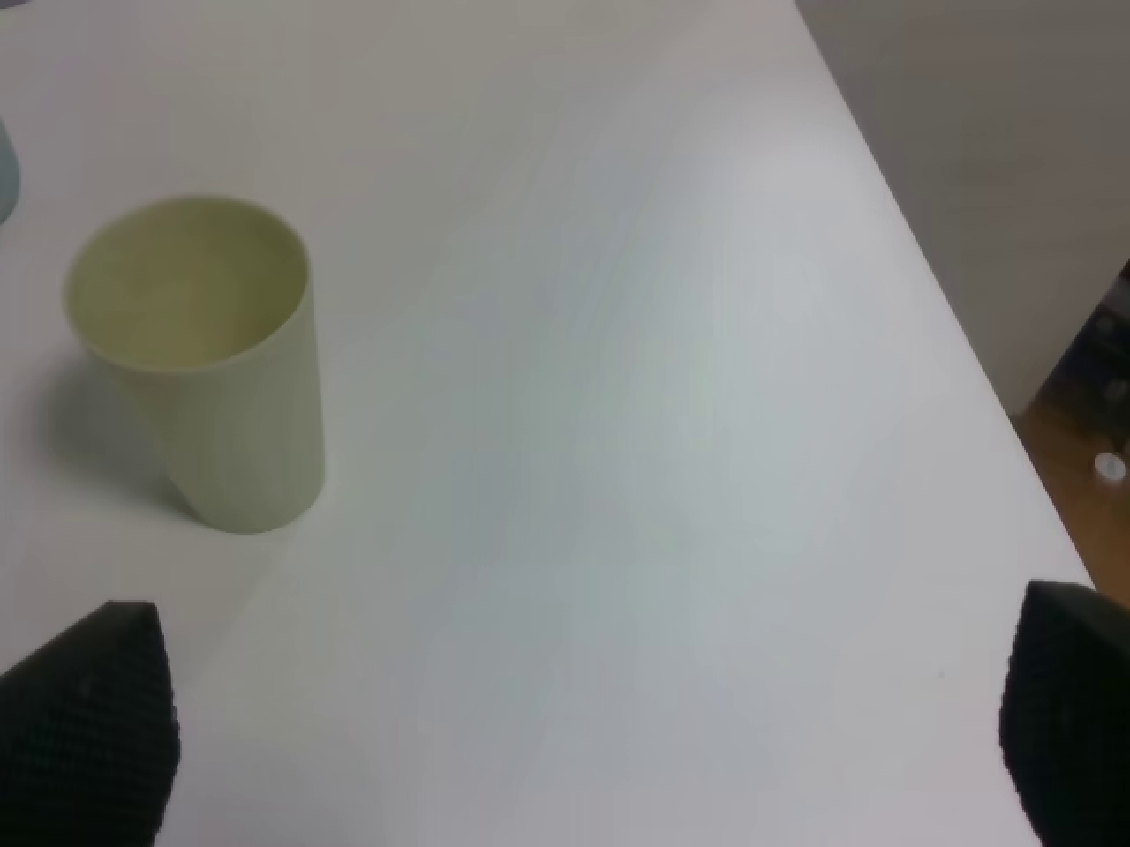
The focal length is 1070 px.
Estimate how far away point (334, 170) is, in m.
0.51
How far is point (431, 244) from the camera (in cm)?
48.9
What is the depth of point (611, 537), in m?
0.40
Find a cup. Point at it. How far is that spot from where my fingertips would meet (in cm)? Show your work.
Where the fingertips would meet: pixel (591, 692), depth: about 12.0 cm
Cup: pixel (186, 299), depth: about 35.3 cm
Ahead = object depth - fingertip depth = 35.3 - 12.0 = 23.3 cm
Right of the fingertips: about -12.7 cm
Down from the fingertips: about -7.1 cm
Total distance = sqrt(ahead^2 + right^2 + down^2) = sqrt(23.3^2 + (-12.7)^2 + (-7.1)^2) = 27.5 cm
